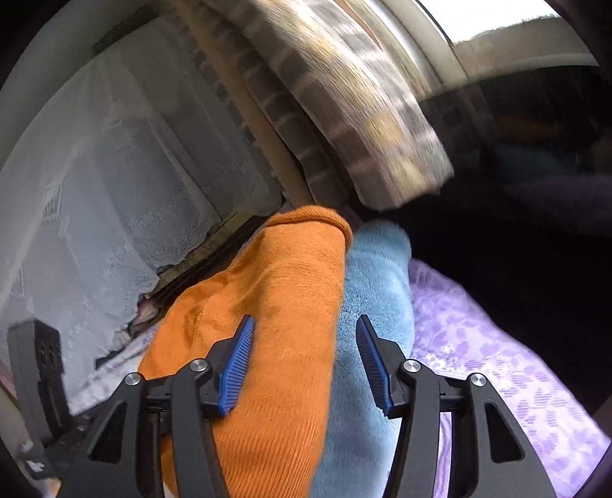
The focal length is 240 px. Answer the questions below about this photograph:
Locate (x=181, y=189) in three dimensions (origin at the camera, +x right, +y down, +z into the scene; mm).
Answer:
(-352, -194, 569)

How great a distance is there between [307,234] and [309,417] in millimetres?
107

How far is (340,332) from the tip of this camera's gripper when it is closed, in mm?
21

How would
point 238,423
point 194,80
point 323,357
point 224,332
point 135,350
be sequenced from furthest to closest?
point 194,80 → point 135,350 → point 224,332 → point 323,357 → point 238,423

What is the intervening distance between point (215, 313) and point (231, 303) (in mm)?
14

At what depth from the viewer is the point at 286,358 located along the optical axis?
0.306ft

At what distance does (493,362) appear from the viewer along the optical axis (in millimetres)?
101

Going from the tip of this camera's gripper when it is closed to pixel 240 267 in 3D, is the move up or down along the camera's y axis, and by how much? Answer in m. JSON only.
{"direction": "up", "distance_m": 0.030}

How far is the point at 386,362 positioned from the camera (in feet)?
0.256

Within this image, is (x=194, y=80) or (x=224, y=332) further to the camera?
(x=194, y=80)

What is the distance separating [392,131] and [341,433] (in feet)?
0.647

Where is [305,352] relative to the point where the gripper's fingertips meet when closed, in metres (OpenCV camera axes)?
(-0.002, 0.004, -0.032)

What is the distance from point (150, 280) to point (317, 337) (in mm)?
642

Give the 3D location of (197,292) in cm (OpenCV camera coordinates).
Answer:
(-10.7, 3.2, 20.8)

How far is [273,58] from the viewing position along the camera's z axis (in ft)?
0.504

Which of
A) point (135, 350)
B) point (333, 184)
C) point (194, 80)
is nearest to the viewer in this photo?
point (333, 184)

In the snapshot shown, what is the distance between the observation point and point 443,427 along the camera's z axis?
0.094 metres

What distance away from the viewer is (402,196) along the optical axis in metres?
0.171

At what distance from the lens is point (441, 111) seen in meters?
0.234

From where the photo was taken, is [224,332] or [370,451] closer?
[370,451]

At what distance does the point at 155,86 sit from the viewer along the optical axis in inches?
19.18

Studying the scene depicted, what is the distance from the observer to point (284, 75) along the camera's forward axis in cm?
16.3

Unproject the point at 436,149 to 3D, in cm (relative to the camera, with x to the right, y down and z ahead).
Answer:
(10.7, -9.2, 16.0)

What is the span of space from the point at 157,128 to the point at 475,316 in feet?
2.667

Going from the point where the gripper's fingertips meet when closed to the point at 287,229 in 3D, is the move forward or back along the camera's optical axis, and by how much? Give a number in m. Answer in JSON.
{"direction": "forward", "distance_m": 0.028}

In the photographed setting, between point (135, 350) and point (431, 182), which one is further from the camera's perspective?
point (135, 350)

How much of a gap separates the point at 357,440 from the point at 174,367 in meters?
0.129
